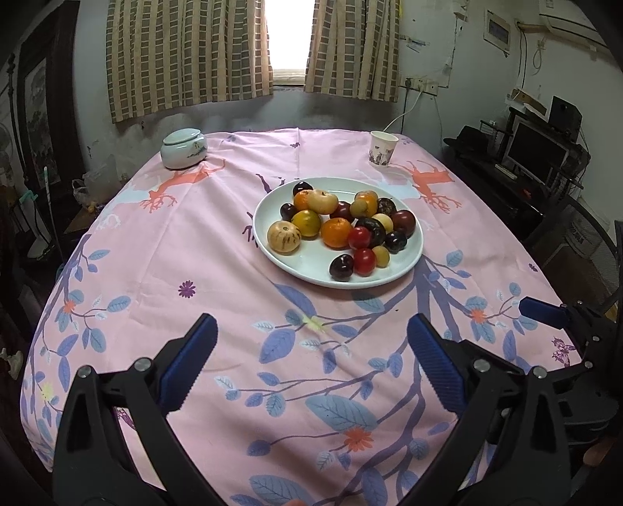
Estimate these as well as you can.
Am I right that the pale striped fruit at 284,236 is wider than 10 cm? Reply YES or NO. NO
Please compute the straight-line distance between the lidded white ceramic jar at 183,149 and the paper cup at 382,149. I'd say 49.8 cm.
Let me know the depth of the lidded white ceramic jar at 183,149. It's about 51.1 cm away.
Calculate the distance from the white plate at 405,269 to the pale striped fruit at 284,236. My estimate is 15.8 cm.
